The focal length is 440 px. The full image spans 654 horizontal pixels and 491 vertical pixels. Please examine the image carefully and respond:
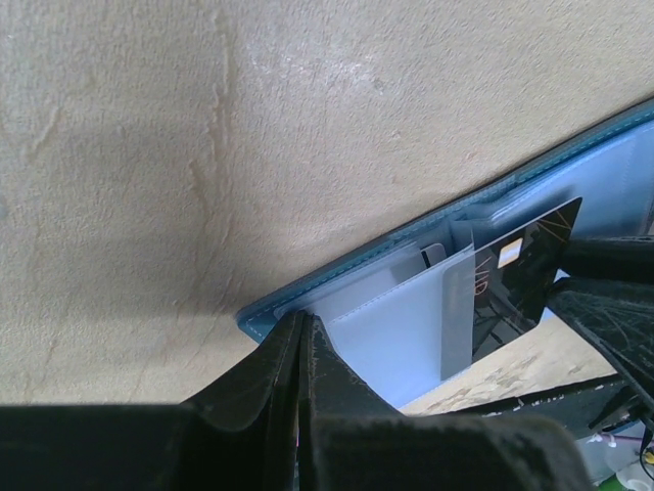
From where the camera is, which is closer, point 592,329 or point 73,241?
point 73,241

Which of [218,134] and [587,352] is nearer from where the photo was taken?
[218,134]

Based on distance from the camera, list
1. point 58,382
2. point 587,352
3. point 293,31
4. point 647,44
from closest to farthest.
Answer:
point 293,31
point 647,44
point 58,382
point 587,352

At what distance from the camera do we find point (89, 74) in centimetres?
8.1

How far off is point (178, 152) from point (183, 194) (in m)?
0.01

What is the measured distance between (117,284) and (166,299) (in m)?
0.01

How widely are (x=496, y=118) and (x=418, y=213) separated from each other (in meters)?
0.04

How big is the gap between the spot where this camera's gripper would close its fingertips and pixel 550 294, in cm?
8.9

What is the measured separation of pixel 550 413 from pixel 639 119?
0.981ft

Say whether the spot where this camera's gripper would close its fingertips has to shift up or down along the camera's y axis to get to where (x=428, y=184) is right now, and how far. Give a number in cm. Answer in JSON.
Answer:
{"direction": "up", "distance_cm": 4.4}

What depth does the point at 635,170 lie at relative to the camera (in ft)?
0.47

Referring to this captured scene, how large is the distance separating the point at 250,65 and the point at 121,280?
68 millimetres

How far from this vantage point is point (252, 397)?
78mm

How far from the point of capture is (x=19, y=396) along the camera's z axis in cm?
13.9

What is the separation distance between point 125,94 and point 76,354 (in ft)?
0.29

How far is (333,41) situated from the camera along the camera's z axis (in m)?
0.09

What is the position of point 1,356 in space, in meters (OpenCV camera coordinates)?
(-0.094, 0.032, 0.124)

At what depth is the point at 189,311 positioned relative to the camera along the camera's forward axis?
0.449ft

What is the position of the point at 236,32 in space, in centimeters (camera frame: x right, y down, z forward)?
(-1.8, -4.1, 8.5)

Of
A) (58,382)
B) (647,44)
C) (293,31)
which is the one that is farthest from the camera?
(58,382)

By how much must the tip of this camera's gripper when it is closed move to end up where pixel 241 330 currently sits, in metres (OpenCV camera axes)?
(-0.021, 0.004, 0.004)

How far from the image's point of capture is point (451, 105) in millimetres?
113

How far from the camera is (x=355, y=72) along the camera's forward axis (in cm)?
9.8

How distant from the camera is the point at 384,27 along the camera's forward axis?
0.09 metres

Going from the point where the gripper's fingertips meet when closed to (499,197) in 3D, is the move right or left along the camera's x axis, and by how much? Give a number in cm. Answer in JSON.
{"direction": "right", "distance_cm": 6.3}

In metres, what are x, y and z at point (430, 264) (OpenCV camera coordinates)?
(0.035, 0.006, 0.148)

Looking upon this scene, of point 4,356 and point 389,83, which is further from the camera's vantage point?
point 4,356
